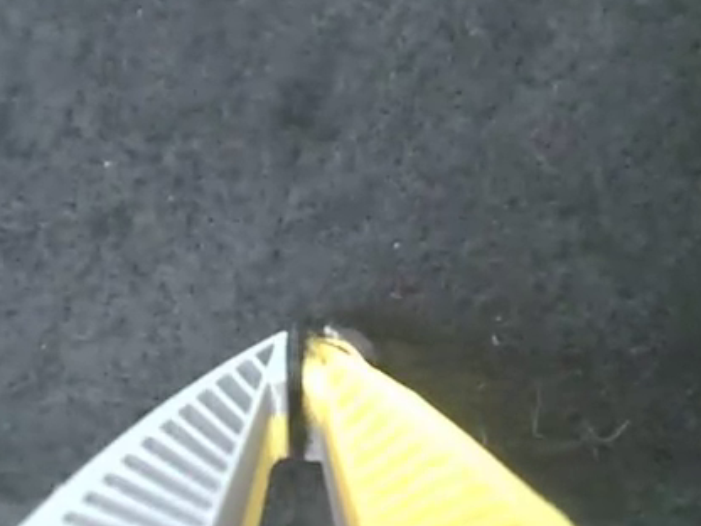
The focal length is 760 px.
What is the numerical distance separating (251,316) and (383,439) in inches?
1.39

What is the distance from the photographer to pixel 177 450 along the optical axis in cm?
9.7

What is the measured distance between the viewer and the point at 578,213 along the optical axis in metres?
0.120

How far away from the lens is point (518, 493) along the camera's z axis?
0.089 meters

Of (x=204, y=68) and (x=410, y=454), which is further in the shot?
(x=204, y=68)

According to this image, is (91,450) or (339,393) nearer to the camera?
(339,393)

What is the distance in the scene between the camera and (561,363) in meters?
0.125

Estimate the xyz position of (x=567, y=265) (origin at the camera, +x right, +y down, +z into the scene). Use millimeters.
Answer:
(34, 0, 122)

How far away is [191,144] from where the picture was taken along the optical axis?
0.120 meters

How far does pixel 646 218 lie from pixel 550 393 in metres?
0.032

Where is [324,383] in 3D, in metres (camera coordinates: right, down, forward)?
(-0.004, 0.018, 0.113)

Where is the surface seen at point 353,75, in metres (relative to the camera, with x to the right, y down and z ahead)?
(0.000, -0.029, 0.117)

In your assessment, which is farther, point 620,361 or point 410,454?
point 620,361

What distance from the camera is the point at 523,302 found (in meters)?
0.123

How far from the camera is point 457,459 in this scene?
0.094m

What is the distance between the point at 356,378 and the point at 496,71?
0.051 metres

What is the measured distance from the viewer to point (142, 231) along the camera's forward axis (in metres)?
0.123

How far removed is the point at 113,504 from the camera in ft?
0.287

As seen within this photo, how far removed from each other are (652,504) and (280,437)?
0.206 feet

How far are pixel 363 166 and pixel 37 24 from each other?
0.055 meters

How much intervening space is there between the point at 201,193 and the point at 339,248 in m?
0.024
